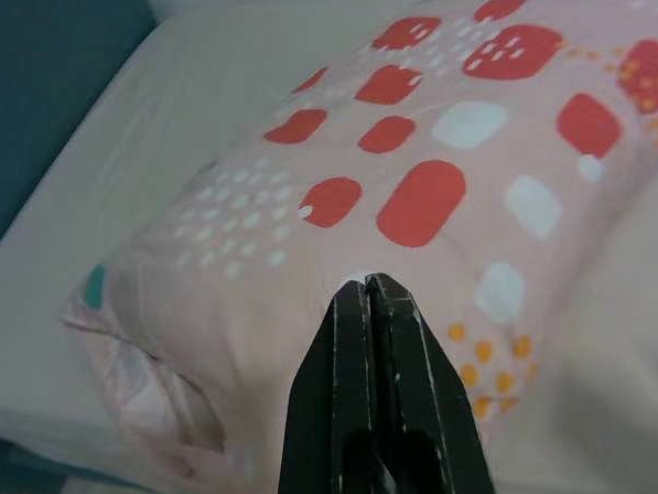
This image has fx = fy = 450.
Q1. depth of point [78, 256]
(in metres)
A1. 0.579 metres

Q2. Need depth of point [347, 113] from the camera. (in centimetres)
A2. 40.5 centimetres

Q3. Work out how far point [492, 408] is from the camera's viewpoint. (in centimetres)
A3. 30.2 centimetres

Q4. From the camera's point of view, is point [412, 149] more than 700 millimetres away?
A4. No

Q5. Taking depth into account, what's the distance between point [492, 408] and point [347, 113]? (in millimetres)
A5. 272 millimetres

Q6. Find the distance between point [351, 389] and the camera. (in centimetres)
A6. 6.9 centimetres

